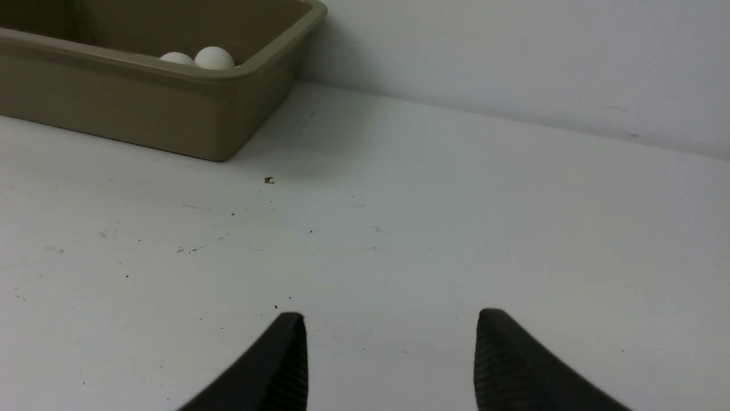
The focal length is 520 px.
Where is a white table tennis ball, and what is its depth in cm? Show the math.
Location: (214, 59)
Opposite edges: (195, 57), (231, 57)
Apparent size = 231 - 195 = 36 px
Real size ≈ 3.5 cm
Depth = focal length · real size / apparent size = 520 · 3.5 / 36 = 50.6 cm
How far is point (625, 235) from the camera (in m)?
0.416
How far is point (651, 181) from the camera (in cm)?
49.1
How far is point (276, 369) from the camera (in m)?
0.089
